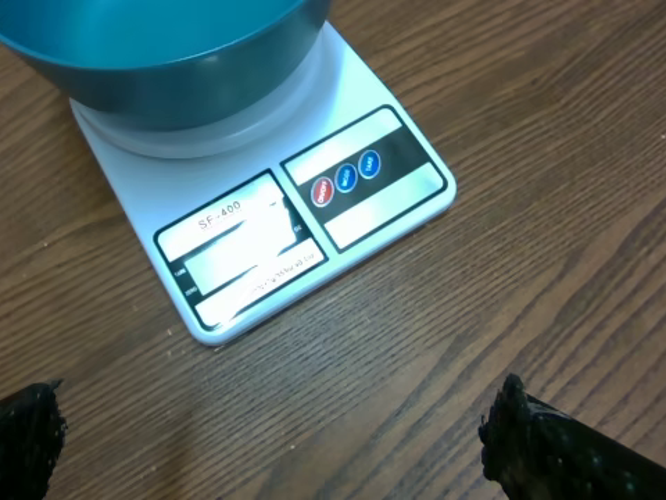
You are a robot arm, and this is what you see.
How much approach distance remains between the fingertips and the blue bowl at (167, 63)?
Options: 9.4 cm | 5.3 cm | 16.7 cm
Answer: 9.4 cm
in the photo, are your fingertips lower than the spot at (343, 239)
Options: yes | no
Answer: yes
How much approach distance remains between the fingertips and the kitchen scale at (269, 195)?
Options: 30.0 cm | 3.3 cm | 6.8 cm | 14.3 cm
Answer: 14.3 cm
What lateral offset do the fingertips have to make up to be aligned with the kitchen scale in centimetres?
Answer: Left 0.6 cm.
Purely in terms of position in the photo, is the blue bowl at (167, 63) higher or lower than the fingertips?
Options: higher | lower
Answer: higher
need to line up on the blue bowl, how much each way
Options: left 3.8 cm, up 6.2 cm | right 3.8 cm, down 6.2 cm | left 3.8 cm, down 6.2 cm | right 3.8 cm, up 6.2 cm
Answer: left 3.8 cm, up 6.2 cm
